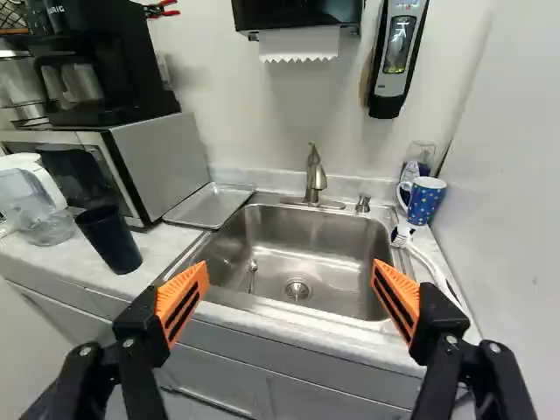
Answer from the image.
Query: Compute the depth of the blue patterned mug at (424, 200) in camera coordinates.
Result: Approximately 62.8 centimeters
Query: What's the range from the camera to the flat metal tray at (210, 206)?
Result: Approximately 80.8 centimeters
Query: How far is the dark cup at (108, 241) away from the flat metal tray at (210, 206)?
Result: Approximately 37.0 centimeters
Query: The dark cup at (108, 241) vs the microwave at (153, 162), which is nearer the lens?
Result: The dark cup
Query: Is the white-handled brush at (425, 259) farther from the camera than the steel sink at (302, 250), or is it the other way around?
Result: The steel sink
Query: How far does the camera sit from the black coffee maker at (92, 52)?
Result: Approximately 51.7 centimeters
